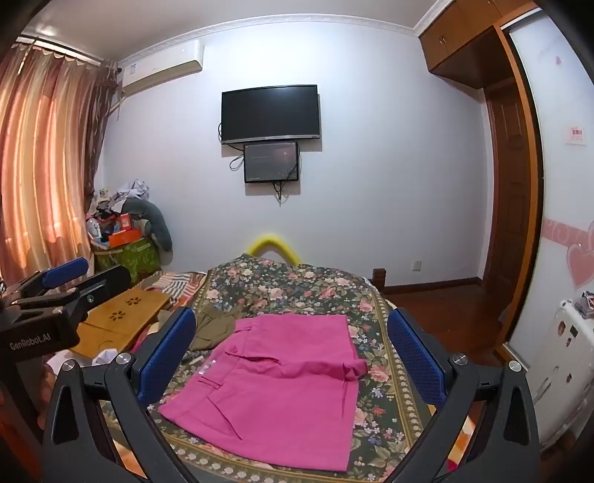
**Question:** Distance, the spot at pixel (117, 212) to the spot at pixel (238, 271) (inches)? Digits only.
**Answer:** 52.9

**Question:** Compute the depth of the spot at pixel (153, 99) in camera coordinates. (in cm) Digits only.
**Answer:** 147.8

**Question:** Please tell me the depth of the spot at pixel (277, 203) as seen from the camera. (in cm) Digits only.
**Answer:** 169.4

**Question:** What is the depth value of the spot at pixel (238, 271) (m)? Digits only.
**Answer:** 0.968

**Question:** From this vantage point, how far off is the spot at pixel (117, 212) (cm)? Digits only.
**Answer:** 147.0

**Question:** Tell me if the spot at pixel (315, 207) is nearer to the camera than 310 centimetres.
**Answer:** yes

